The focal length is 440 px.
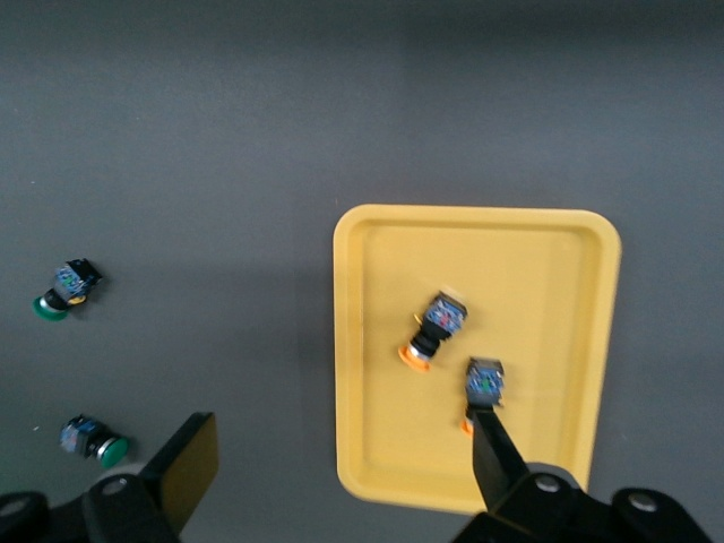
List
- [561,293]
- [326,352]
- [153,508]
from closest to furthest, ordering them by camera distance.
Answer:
1. [153,508]
2. [561,293]
3. [326,352]

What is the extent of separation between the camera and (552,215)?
39.9cm

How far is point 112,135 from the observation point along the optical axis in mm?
490

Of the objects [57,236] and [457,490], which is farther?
[57,236]

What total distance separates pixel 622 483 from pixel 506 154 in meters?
0.374

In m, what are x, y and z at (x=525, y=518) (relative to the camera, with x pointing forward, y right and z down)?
(0.093, 0.034, 0.053)

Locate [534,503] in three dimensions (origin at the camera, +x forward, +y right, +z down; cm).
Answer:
(9.8, 3.8, 5.2)

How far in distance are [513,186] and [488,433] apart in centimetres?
33.6

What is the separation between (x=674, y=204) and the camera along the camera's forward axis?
0.400 meters

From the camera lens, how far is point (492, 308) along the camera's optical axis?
0.450 meters

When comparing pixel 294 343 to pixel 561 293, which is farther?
pixel 294 343

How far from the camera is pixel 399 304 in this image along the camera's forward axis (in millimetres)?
468

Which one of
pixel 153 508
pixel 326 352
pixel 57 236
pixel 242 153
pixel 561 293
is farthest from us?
pixel 57 236

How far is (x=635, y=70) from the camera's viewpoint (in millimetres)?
383

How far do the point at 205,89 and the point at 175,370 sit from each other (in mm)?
334

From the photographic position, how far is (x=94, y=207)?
516 millimetres

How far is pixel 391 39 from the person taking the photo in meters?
0.414

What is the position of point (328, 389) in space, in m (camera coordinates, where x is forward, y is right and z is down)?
(0.510, -0.043, 0.136)

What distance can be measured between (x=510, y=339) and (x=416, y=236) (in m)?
0.145

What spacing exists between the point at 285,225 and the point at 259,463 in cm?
30.7

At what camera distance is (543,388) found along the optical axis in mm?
460

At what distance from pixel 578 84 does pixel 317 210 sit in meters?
0.275

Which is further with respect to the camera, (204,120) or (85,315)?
(85,315)
